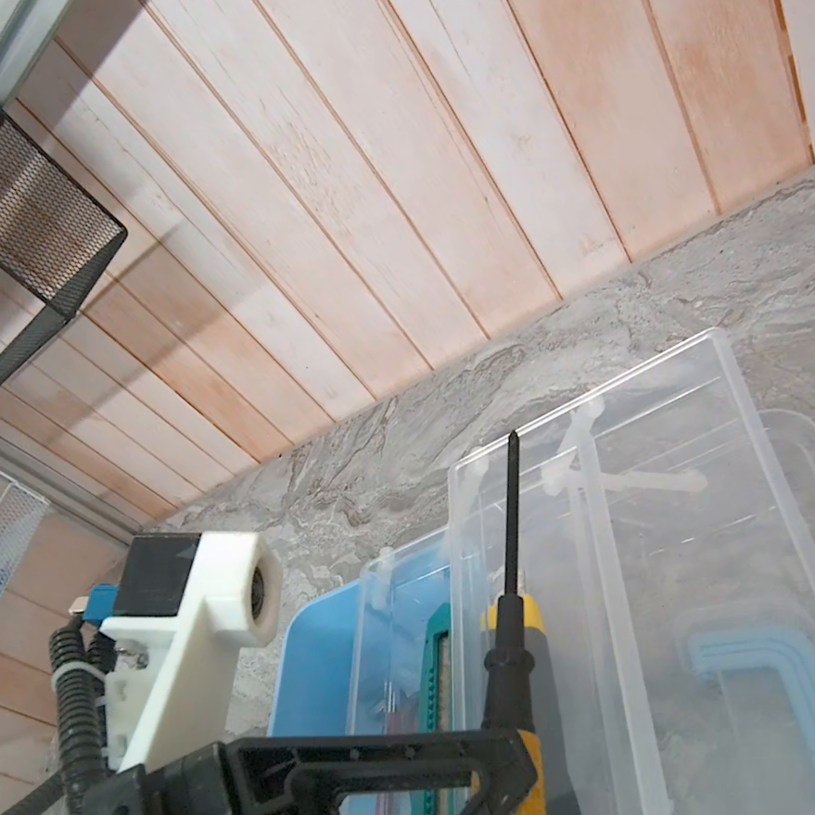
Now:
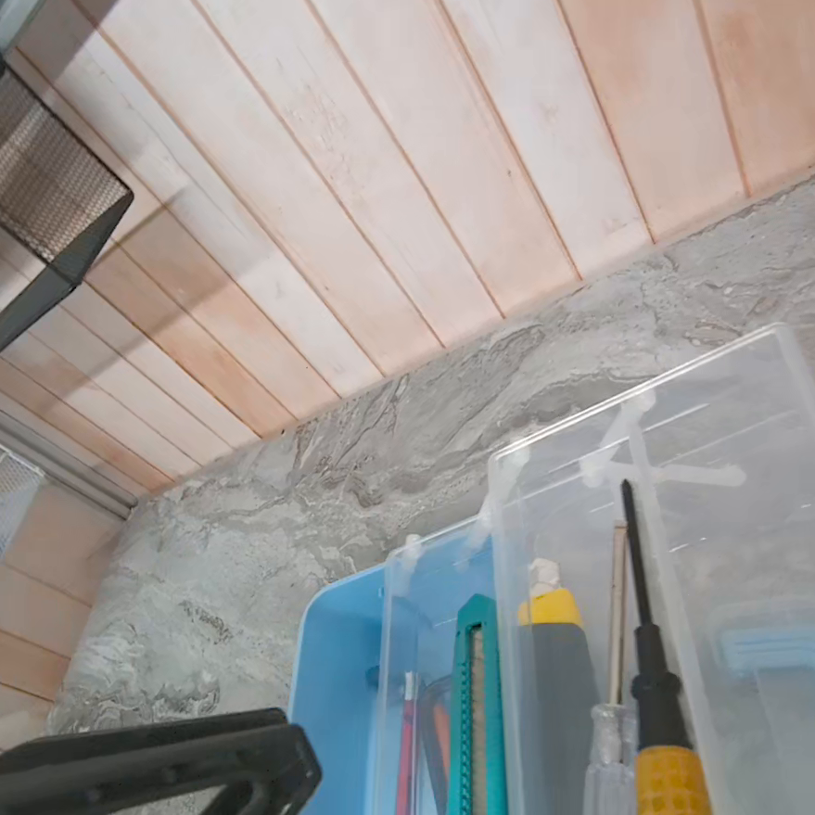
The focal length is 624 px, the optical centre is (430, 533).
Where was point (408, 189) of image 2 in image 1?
[390, 218]
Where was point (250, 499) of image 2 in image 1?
[247, 522]
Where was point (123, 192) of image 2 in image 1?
[118, 230]
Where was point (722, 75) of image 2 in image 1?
[686, 99]
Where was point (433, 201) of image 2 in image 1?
[415, 229]
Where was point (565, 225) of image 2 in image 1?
[543, 248]
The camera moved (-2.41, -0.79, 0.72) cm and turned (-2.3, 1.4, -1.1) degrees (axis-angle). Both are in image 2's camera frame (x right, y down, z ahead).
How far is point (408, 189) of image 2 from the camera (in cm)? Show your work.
Match in image 1: (390, 218)
Lens distortion: small, but non-square pixels can throw off triangulation
Estimated depth ≈ 51.3 cm
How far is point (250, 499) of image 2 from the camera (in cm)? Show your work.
Match in image 1: (247, 522)
Lens distortion: small
With the camera's turn undone = (247, 522) rotated by (2.3, -1.4, 1.1) degrees = (230, 493)
Disparity in x = 230 − 250 = -20 px
Pixels from centre = 230 − 430 = -200 px
Depth = (focal length × move right − pixels from centre × move ahead) ÷ disparity = (624 × (-2.41) − (-200) × 0.72) ÷ (-20) = (-1503.84 − (-144)) ÷ (-20) = -1359.84 ÷ (-20) = 68.0 cm
